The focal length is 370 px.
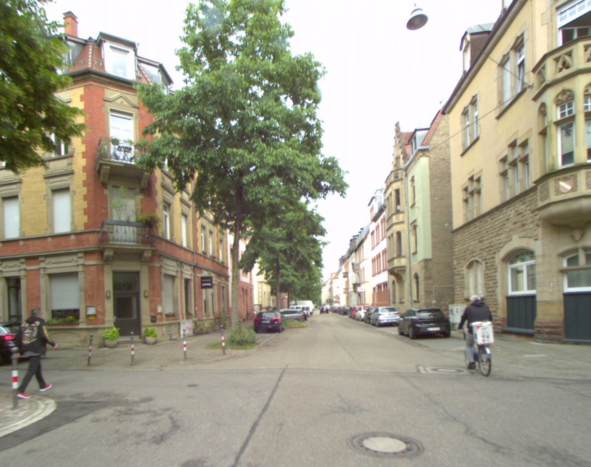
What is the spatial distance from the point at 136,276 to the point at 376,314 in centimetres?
1710

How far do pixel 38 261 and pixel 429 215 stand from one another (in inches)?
932

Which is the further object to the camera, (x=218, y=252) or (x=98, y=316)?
(x=218, y=252)

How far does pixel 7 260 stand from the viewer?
53.1 ft

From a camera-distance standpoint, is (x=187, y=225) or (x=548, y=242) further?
(x=187, y=225)

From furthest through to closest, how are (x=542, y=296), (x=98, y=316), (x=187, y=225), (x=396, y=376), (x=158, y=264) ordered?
(x=187, y=225)
(x=158, y=264)
(x=98, y=316)
(x=542, y=296)
(x=396, y=376)

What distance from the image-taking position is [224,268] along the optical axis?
2983 cm

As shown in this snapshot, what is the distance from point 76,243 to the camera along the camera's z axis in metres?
15.6

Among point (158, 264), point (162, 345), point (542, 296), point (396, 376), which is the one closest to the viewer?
point (396, 376)

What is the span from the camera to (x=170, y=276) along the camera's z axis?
60.9ft

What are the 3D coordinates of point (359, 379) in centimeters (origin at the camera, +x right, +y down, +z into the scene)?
(143, 328, 794)

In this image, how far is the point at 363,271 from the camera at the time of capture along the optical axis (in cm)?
5861

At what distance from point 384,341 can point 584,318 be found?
7206mm

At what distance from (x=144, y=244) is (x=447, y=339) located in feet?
47.1

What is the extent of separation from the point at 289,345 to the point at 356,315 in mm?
23953

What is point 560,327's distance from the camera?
12229 mm

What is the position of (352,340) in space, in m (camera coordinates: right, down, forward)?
(2.68, 5.12, 17.20)

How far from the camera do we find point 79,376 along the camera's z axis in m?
9.62

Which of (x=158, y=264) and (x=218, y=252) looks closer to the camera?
(x=158, y=264)

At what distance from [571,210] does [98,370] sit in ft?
49.6

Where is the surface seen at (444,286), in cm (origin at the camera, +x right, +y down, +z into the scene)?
(1019, 380, 2599)

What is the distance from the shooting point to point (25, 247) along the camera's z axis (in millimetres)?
16122

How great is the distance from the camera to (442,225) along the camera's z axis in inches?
1055
